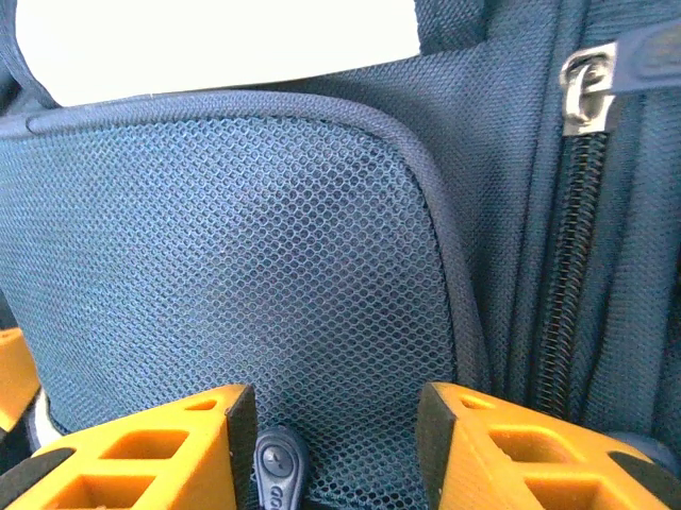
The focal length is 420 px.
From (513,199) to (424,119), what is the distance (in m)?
0.031

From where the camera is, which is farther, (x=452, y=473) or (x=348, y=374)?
(x=348, y=374)

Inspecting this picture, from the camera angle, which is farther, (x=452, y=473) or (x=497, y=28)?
(x=497, y=28)

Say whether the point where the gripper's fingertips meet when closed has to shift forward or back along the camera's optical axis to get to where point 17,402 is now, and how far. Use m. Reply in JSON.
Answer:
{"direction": "forward", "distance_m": 0.057}

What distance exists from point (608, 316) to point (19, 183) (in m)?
0.158

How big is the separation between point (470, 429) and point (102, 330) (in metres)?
0.101

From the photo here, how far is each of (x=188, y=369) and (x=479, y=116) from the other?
0.329 feet

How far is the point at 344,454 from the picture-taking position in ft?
0.352

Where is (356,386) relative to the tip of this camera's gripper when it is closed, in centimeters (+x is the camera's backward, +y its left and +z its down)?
(-0.9, -0.3, -0.3)

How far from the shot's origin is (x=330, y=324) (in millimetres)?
100

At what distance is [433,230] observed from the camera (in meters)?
0.093

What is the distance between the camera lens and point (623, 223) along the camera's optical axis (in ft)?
0.309

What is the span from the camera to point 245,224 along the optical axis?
0.325 feet

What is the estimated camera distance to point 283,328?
0.102m

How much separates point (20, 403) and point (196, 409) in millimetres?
119

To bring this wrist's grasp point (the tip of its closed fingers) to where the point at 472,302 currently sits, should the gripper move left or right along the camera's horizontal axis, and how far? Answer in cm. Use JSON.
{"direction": "right", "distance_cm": 3.0}

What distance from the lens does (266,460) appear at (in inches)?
3.94

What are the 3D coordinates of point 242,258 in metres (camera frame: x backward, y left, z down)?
(-0.101, 0.024, 0.001)

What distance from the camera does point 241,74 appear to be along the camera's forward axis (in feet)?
0.373

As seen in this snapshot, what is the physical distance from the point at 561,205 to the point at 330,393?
72 millimetres

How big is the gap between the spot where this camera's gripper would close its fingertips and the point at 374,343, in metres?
0.017

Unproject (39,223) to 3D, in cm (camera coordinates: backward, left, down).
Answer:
(-11.6, 8.5, -0.9)

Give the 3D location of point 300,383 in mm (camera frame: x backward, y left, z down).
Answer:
(-104, 10, 32)

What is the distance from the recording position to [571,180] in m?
0.096
